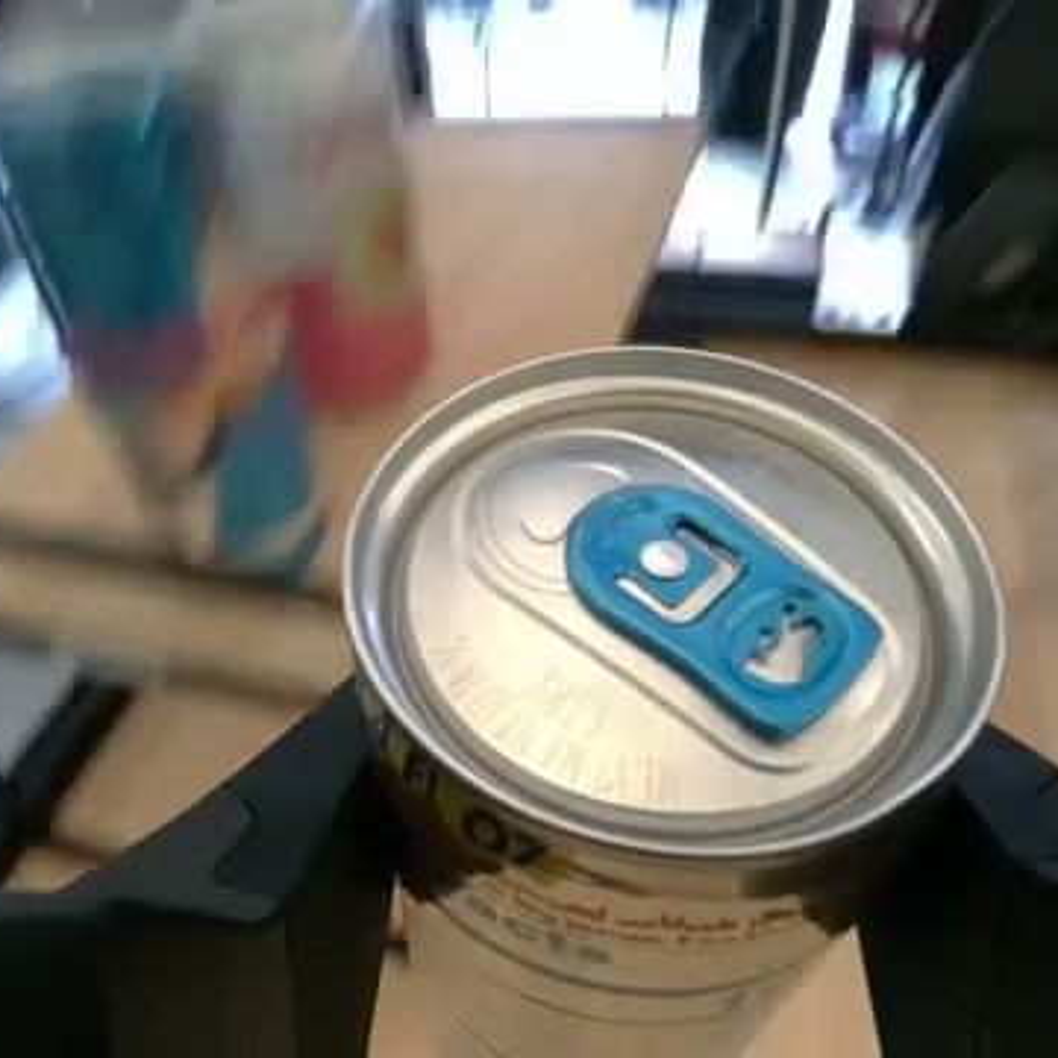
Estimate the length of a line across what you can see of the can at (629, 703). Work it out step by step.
True span ≈ 4.8 cm
Edges: (365, 703), (988, 703)
Span in the image = 988 − 365 = 623 px
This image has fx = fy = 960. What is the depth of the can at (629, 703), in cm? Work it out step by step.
Depth = focal length × true span / span in the image = 960 × 4.8 / 623 = 7.4 cm
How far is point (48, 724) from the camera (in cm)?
40.2
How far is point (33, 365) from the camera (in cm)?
228.7
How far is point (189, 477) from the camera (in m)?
0.234
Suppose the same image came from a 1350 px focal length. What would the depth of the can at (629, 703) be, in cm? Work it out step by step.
Depth = focal length × true span / span in the image = 1350 × 4.8 / 623 = 10.4 cm
